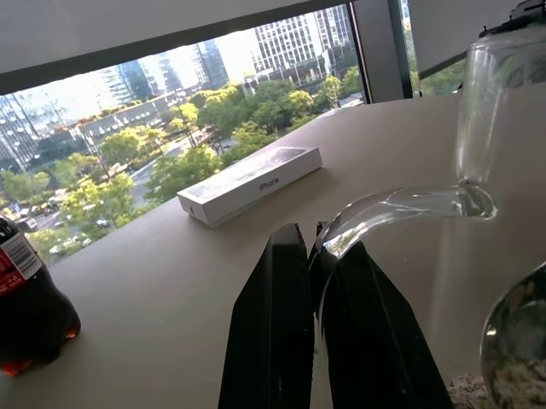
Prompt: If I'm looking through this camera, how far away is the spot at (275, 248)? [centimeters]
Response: 7.7 cm

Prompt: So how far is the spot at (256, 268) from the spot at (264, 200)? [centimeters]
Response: 31.8 cm

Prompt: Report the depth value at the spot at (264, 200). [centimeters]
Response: 39.5 cm

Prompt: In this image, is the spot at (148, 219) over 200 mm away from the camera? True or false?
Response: true

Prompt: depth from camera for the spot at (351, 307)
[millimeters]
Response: 66 mm

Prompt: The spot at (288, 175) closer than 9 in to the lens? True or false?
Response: false

